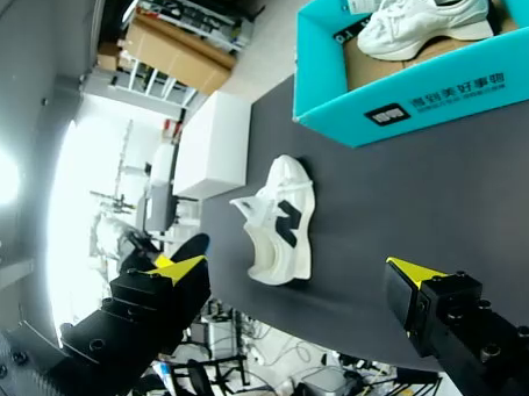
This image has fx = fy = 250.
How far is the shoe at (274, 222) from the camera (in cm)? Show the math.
True size ~ 15.3 cm
Edge pixels: (244, 230), (314, 212)
Size in pixels = sqrt((314 - 244)**2 + (230 - 212)**2) = 72 px
Depth = focal length * true size / size in pixels = 250 * 15.3 / 72 = 53.1 cm
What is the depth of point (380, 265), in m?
0.38
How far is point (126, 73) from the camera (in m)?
3.98
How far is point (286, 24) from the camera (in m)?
2.41
